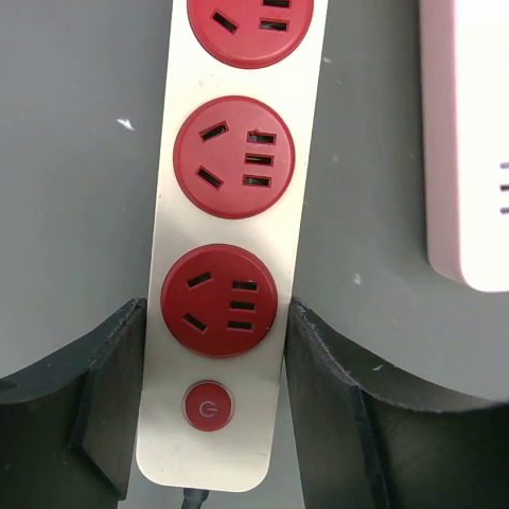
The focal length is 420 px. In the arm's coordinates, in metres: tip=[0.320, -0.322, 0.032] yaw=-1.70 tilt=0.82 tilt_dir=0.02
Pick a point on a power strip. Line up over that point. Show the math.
Power strip: at (245, 57)
Where the gripper would land: (214, 308)
Gap right in the picture ≈ 0.013 m
Gap up in the picture ≈ 0.078 m
Picture right, in the arm's axes = (cos(yaw), sin(yaw)) = (cos(-1.70), sin(-1.70)) = (-0.129, -0.992)
Picture up, in the arm's axes = (-sin(yaw), cos(yaw)) = (0.992, -0.129)
Move = gap right × picture right + gap up × picture up = 0.013 × (-0.129, -0.992) + 0.078 × (0.992, -0.129) = (0.076, -0.023) m
Goal = tip + move = (0.320, -0.322) + (0.076, -0.023) = (0.396, -0.345) m
Distance to move = √(0.076² + (-0.023)²) = 0.079 m
Lined up before moving (within 0.02 m)? 0.079 ≥ 0.02, so no
